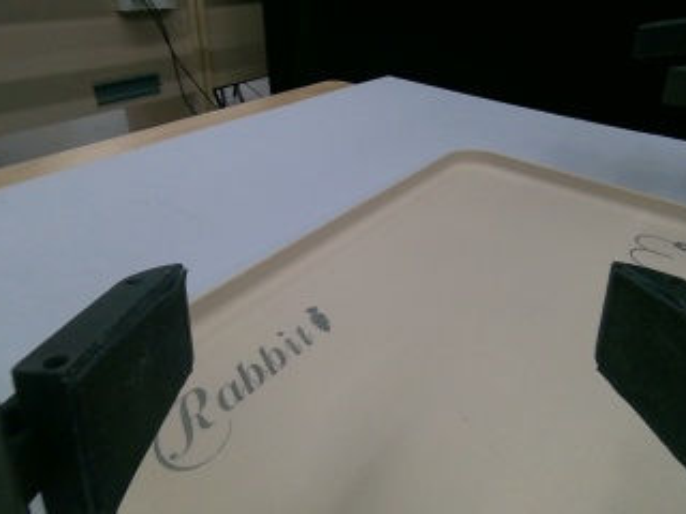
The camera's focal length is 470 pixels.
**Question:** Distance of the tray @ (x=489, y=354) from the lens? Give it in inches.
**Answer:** 8.6

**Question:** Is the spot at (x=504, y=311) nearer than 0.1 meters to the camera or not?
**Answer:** No.

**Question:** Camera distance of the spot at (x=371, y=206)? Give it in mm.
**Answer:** 324

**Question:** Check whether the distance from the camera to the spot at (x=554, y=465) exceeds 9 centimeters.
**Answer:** Yes.

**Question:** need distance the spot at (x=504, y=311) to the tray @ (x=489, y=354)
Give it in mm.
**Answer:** 35

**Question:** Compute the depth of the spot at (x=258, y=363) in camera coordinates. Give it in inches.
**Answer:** 8.3

